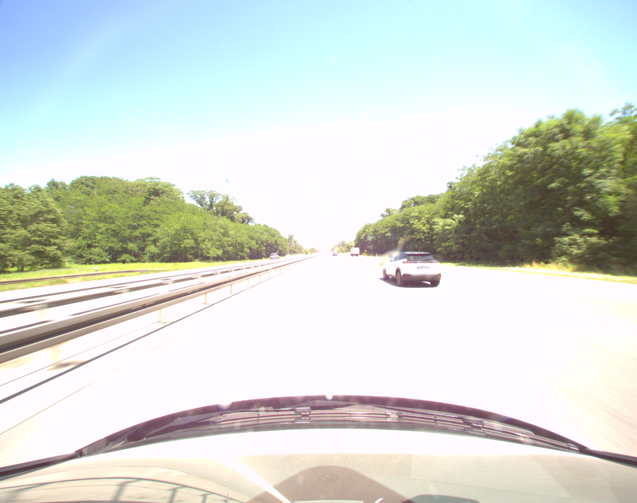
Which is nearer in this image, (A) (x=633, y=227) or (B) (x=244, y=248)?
(A) (x=633, y=227)

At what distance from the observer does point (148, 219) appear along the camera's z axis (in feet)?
220

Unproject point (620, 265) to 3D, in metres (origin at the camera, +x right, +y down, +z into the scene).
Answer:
(18.99, 0.97, 15.22)

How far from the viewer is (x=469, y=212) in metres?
32.6

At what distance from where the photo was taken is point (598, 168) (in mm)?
17417

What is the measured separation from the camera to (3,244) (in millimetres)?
35400

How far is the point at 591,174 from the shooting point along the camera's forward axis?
58.6 feet

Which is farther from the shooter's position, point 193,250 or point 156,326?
point 193,250

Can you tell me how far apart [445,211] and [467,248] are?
1106 centimetres

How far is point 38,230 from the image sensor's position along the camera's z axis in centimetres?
3772

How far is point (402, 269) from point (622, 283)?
387 inches

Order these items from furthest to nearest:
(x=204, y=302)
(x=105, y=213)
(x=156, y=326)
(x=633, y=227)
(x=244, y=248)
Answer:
(x=244, y=248), (x=105, y=213), (x=633, y=227), (x=204, y=302), (x=156, y=326)

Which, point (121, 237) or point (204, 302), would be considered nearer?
point (204, 302)

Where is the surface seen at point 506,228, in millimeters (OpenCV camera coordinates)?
(19687, -2333, 25524)

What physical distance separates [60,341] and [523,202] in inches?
1151

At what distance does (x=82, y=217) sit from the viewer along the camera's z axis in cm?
6058

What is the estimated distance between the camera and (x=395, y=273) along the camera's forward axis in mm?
11261

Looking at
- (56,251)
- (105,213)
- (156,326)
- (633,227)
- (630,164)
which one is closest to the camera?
(156,326)

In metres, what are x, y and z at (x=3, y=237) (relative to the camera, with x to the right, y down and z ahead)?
(-47.75, -1.80, 35.65)

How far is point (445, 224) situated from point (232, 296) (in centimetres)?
3456

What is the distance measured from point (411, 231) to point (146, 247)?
65588 mm

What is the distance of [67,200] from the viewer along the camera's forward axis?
59.9 m

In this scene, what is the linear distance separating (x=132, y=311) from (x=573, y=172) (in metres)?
28.2
